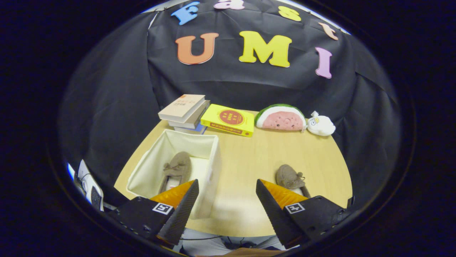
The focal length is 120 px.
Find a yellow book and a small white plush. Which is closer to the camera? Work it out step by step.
Yellow book: at (229, 119), depth ≈ 58.8 cm
Small white plush: at (321, 125), depth ≈ 53.3 cm
Compare the depths: 53.3 < 58.8
Answer: small white plush
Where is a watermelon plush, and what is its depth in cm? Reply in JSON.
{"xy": [281, 117], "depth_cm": 56.3}
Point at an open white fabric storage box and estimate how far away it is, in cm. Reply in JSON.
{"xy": [211, 157], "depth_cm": 27.1}
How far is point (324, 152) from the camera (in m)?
0.47
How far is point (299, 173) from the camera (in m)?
0.32
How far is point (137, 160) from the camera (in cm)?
37.6
